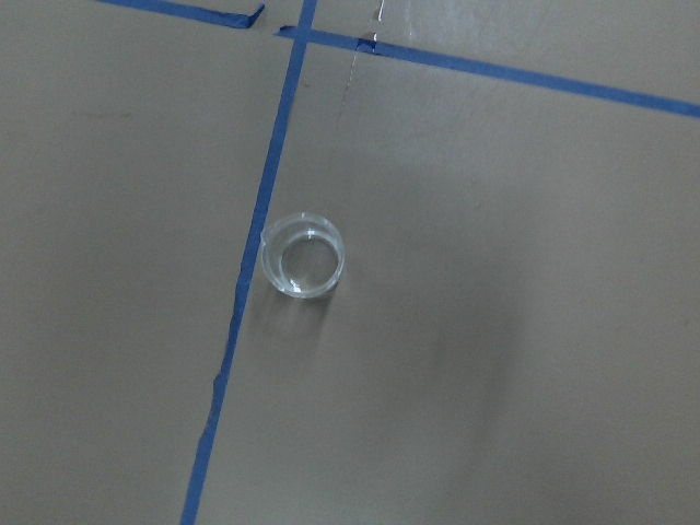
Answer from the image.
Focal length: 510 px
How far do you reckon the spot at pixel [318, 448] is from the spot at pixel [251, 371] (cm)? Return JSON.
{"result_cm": 7.1}

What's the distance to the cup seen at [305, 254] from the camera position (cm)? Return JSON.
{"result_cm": 35.9}

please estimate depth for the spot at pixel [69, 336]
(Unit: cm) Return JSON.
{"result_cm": 35.6}

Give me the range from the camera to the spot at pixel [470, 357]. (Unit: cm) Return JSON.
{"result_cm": 35.2}

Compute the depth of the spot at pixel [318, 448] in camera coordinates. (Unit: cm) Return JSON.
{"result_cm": 34.8}

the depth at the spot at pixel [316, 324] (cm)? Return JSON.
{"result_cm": 35.5}

